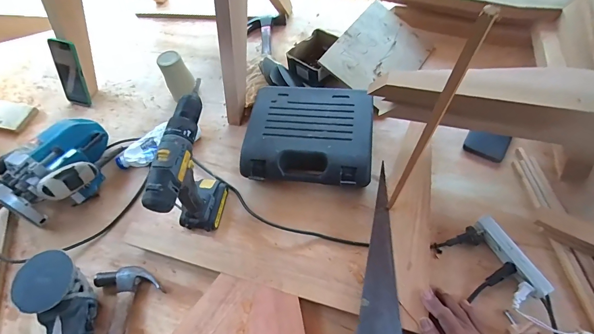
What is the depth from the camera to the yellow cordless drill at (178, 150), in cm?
60.2
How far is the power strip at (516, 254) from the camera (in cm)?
54.0
